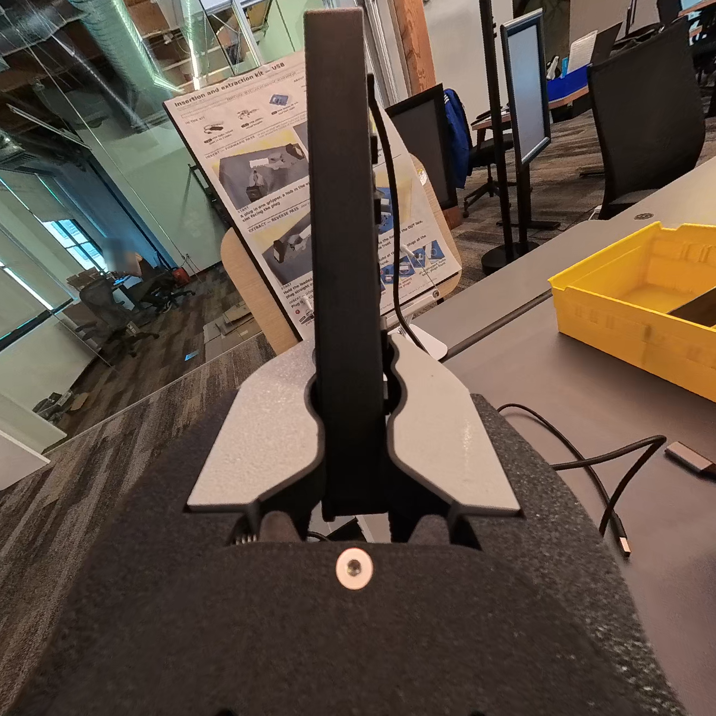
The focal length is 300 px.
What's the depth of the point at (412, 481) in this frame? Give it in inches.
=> 2.7 inches.
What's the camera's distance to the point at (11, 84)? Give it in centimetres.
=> I'd say 347.8 centimetres.
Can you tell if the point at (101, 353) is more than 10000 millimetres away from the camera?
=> no
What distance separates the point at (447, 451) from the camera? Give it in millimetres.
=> Approximately 75 millimetres.
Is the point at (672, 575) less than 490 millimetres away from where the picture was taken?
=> yes
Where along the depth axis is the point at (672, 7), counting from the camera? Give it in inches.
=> About 109.8 inches.
